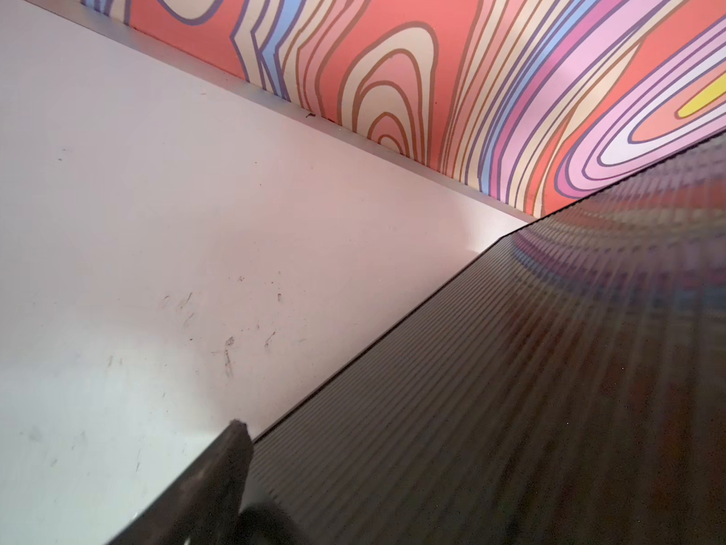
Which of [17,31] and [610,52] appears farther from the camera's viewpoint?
[610,52]

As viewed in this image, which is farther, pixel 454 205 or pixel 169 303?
pixel 454 205

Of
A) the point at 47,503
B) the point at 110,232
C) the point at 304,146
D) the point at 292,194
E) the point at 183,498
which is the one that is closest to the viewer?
the point at 183,498

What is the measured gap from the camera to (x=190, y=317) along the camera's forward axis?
0.633 feet

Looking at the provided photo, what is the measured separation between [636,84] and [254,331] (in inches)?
16.51

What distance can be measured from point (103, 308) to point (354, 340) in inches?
6.24

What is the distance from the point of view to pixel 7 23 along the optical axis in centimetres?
19.7

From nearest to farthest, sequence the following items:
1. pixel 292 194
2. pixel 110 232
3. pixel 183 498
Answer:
pixel 183 498, pixel 110 232, pixel 292 194

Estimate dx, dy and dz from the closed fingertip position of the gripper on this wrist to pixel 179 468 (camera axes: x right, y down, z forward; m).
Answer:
(-0.101, 0.050, 0.072)

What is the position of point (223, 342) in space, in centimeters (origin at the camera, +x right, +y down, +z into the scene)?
(-9.0, 4.2, 19.7)

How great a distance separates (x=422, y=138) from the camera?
35.5cm

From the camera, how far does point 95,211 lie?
0.614 feet

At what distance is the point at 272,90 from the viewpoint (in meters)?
0.30

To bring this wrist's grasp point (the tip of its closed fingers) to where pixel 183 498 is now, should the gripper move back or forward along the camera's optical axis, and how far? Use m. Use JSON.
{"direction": "back", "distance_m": 0.027}

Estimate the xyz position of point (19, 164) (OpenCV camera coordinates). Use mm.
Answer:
(-198, -59, 177)

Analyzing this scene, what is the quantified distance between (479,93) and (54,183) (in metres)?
0.35

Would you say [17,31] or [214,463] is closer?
[214,463]

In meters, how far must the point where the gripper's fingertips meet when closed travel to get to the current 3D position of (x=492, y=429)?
0.04

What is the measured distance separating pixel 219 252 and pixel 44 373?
0.340 feet

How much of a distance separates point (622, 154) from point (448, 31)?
282 mm

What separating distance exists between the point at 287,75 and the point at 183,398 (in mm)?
272

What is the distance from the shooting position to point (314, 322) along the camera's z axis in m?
0.23

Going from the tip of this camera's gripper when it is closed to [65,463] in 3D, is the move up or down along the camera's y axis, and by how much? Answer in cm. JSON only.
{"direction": "down", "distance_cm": 3.6}

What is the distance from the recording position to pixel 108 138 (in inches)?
8.04

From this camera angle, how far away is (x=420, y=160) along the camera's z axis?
381 mm

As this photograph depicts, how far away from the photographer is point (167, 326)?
0.19 m

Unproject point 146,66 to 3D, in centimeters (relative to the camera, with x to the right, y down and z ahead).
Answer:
(-16.6, -14.8, 23.3)
